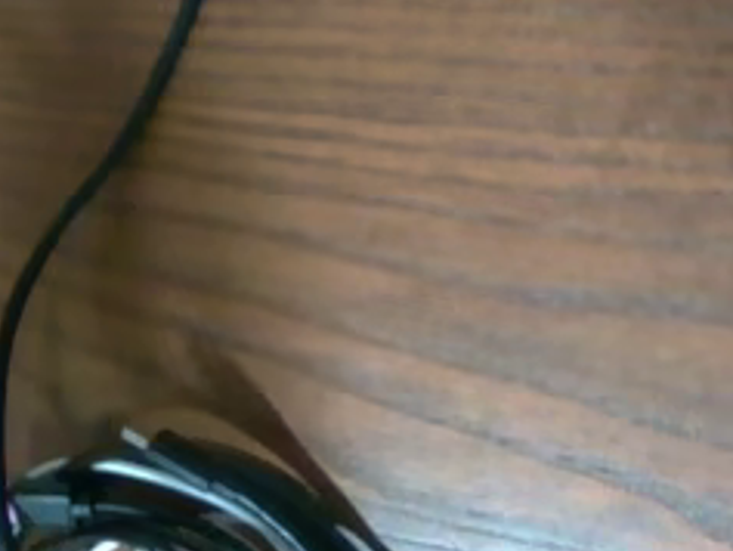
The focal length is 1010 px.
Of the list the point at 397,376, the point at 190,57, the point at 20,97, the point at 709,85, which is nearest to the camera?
the point at 709,85

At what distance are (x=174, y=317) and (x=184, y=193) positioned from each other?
3.3 cm

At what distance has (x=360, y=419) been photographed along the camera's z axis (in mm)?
246

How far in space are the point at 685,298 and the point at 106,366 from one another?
154 mm

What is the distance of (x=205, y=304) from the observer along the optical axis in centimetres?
26.5

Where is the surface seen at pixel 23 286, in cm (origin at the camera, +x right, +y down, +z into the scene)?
(-9.9, 0.3, 28.6)

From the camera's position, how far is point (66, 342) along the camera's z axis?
283 millimetres

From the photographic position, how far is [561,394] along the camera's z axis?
22.7cm

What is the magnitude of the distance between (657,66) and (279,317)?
0.351 ft

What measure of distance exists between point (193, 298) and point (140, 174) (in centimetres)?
3.8

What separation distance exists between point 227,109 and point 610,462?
13.1 centimetres

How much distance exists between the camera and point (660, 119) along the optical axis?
221mm

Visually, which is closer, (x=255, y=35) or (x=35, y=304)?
(x=255, y=35)

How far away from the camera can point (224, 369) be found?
262 millimetres

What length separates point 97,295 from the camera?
27.9 cm

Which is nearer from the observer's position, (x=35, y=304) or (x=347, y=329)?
(x=347, y=329)

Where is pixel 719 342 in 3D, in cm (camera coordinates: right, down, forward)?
(7.5, 1.4, 21.4)

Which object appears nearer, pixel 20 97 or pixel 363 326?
pixel 363 326

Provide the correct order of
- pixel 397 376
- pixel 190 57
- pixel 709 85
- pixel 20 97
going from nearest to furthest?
pixel 709 85 → pixel 397 376 → pixel 190 57 → pixel 20 97

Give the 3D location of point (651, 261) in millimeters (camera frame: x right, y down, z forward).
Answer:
(62, -3, 220)

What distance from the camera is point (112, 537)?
0.860 feet

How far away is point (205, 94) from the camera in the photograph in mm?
267

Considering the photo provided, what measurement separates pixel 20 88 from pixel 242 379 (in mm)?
110
